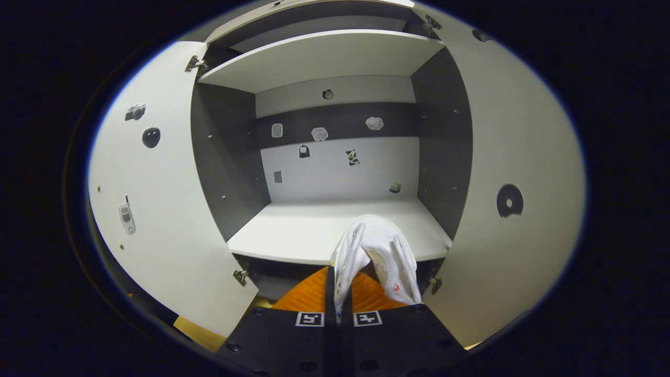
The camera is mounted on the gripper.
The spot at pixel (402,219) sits 38 cm from the camera.
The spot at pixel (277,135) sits 48 cm from the camera.
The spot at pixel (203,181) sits 26 cm from the camera.
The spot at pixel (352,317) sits 6 cm from the camera.
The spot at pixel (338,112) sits 44 cm from the camera.
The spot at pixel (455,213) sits 26 cm from the camera.
